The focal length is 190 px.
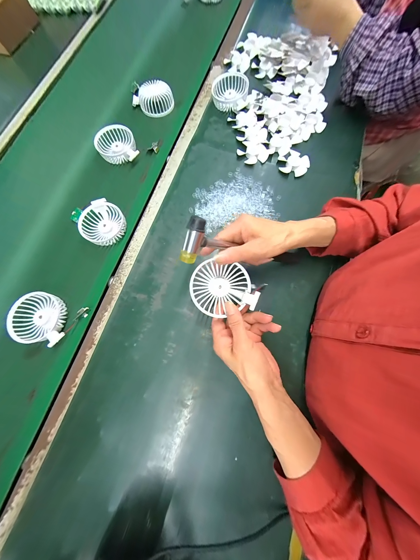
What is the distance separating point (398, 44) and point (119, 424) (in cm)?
87.2

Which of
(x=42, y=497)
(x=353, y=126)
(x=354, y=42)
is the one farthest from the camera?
(x=353, y=126)

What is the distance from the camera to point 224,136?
0.45 m

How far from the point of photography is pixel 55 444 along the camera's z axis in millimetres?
298

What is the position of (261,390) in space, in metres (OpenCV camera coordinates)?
(0.063, 0.135, 0.227)

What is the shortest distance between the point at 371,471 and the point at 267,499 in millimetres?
177

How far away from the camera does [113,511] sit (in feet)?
0.91

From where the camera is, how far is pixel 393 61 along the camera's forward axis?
36.2 cm

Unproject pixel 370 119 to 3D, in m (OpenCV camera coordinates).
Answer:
(0.419, -0.419, 0.483)

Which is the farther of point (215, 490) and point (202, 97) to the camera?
point (202, 97)

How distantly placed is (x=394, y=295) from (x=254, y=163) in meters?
0.37

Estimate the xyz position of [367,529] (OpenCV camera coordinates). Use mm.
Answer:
(164, 261, 194)

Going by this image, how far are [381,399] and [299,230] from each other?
21.7 centimetres

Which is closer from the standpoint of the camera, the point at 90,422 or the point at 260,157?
the point at 90,422

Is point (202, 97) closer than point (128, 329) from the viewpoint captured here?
No

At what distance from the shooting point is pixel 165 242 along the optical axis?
0.39 metres

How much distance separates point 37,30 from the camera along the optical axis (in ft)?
1.91

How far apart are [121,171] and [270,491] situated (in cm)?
68.7

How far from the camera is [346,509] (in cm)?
20.1

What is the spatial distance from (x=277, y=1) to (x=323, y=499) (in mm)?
1086

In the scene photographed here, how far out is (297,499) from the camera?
0.22 meters

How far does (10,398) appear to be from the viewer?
0.45m

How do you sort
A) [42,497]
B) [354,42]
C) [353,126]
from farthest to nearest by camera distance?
[353,126] > [354,42] > [42,497]
